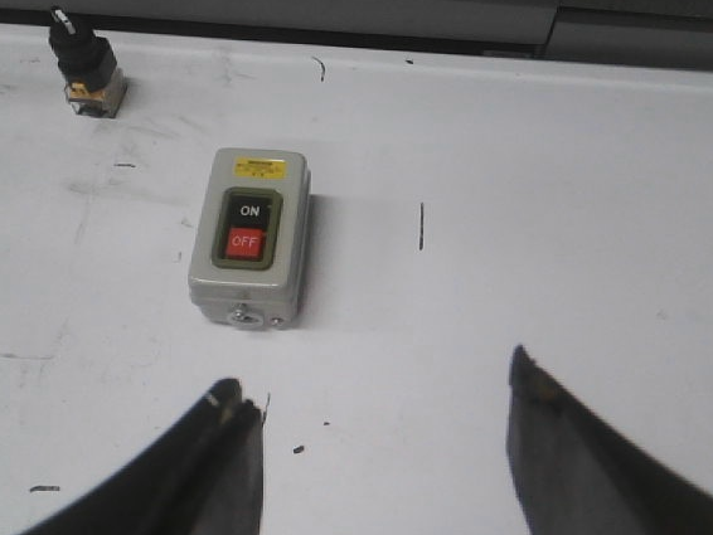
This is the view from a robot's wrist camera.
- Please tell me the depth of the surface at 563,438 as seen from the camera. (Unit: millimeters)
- 86mm
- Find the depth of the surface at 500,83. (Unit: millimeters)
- 475mm
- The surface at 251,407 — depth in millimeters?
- 112mm
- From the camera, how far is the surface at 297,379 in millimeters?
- 356mm
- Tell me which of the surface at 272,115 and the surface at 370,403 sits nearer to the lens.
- the surface at 370,403
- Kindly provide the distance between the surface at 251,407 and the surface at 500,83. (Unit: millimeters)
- 421mm
